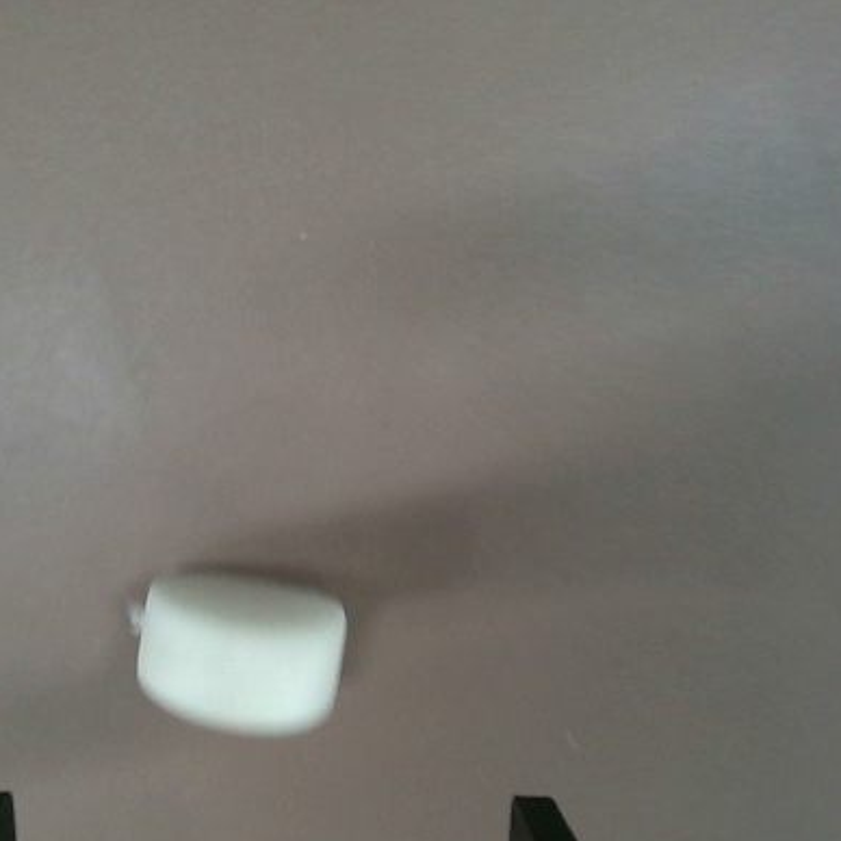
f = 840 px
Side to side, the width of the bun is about 2.5 inches.
